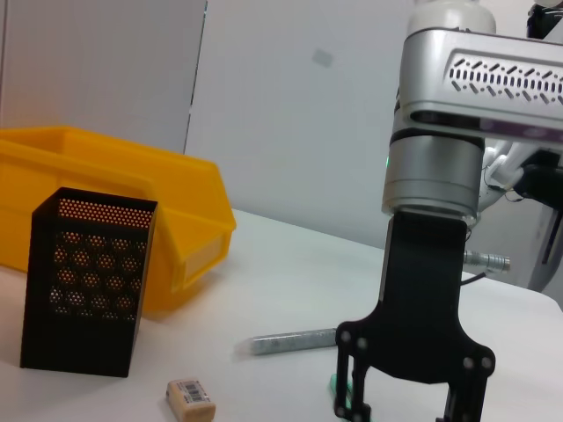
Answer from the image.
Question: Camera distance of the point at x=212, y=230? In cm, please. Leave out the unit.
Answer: 56.2

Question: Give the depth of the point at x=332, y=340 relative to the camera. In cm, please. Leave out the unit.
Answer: 47.9

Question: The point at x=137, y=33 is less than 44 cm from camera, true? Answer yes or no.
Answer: no

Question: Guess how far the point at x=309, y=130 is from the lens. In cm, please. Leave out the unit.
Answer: 85.2

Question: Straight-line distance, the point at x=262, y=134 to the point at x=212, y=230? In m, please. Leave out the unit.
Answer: 0.343

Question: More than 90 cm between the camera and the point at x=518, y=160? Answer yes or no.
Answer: yes

